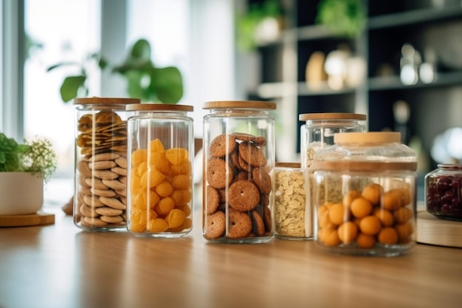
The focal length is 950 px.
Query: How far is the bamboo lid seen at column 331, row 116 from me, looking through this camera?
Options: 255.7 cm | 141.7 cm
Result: 141.7 cm
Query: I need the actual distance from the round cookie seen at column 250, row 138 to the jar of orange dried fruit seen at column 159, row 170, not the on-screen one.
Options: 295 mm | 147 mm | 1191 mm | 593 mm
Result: 147 mm
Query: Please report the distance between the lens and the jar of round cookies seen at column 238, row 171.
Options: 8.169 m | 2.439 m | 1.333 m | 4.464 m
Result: 1.333 m
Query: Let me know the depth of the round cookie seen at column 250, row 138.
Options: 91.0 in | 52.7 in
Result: 52.7 in
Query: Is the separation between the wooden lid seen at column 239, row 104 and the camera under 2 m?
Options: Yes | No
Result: Yes
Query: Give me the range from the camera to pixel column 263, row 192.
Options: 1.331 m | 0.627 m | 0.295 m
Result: 1.331 m
